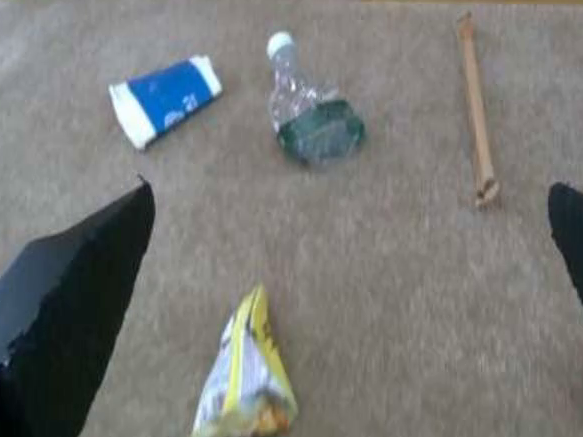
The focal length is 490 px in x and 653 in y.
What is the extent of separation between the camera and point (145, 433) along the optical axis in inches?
13.61

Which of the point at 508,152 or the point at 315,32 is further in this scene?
the point at 315,32

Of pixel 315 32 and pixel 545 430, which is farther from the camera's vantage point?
pixel 315 32

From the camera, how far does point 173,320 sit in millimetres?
401

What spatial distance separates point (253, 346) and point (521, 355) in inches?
7.43

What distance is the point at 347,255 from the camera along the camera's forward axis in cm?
41.1

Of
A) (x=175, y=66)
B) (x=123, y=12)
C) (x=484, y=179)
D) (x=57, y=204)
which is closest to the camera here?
(x=484, y=179)

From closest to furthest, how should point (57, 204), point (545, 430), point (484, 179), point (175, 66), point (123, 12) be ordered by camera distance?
point (545, 430) → point (484, 179) → point (57, 204) → point (175, 66) → point (123, 12)

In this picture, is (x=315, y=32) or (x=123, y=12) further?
(x=123, y=12)

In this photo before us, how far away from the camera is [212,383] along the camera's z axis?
0.334m

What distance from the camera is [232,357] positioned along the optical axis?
33.1cm

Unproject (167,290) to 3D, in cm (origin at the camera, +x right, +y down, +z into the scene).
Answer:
(-10.7, 4.6, 42.0)

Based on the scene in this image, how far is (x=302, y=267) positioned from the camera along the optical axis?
41.2 cm

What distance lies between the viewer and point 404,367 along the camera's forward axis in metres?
0.343

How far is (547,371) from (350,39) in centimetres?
40.8

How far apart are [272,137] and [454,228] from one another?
21.2 cm

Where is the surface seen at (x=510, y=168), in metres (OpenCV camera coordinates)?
(0.207, -0.036, 0.443)

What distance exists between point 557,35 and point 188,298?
485 millimetres

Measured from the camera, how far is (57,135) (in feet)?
1.945

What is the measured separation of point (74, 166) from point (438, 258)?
15.87 inches

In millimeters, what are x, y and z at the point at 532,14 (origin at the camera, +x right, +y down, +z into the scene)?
(308, -197, 594)

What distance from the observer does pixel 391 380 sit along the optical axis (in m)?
0.338

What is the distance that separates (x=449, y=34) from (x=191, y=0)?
41.1 centimetres
